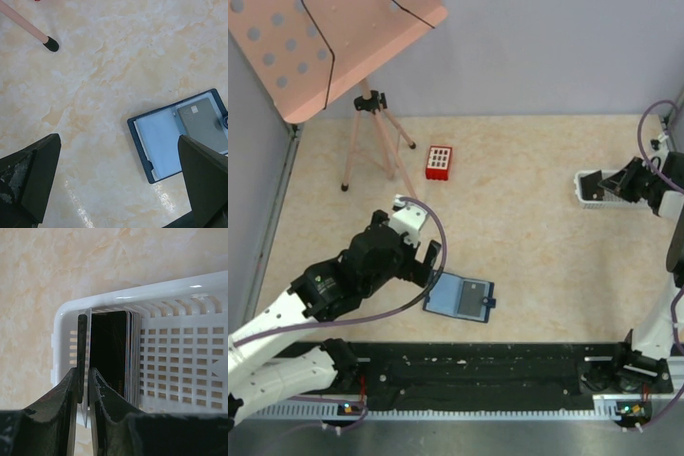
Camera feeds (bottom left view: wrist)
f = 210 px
(1) What forward distance along the tool axis separates the fingertips from the white slotted tray at (191, 313)? I need it in centimetres.
Solution: About 3.3 cm.
(2) If I wanted my jaws lined up with the white slotted tray at (191, 313), how far would I slide sideways? I need it in centimetres.
Solution: 8.0 cm to the right.
